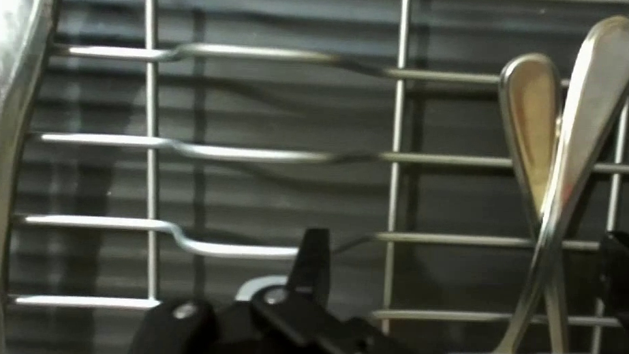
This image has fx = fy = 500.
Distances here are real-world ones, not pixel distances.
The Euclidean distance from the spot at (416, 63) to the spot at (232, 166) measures 88 mm.
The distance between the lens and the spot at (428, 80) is 193 mm.
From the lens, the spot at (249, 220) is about 216 mm away.
